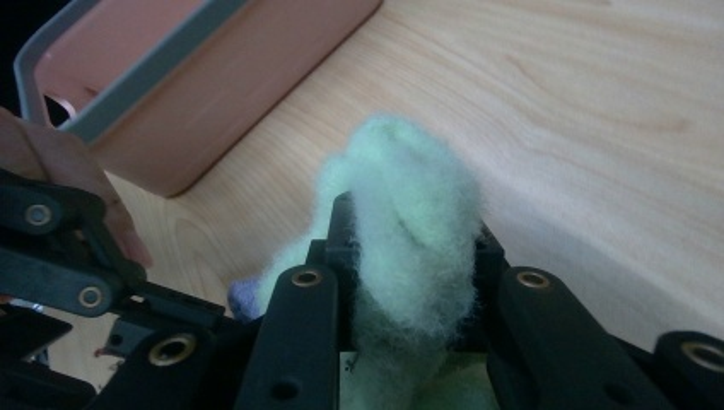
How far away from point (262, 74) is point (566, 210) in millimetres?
212

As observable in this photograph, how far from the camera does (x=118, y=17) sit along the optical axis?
0.339 metres

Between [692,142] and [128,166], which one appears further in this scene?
[128,166]

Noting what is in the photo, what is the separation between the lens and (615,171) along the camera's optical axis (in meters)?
0.170

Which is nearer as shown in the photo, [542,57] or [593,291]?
[593,291]

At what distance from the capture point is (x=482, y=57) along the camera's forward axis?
0.233 metres

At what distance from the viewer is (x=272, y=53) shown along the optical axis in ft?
0.850

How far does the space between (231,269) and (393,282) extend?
180 millimetres

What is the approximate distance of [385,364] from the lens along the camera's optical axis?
0.078 metres

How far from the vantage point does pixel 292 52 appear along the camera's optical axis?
0.269m

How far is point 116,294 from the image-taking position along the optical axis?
0.282 feet

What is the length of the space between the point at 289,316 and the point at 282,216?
177 millimetres

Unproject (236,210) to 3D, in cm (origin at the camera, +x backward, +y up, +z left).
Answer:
(-25.2, -0.4, 8.5)

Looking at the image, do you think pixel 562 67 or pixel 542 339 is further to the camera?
pixel 562 67

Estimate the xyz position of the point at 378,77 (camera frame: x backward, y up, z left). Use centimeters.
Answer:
(-26.0, 8.9, -1.2)

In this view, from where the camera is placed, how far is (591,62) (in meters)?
0.202

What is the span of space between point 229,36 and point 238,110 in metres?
0.052
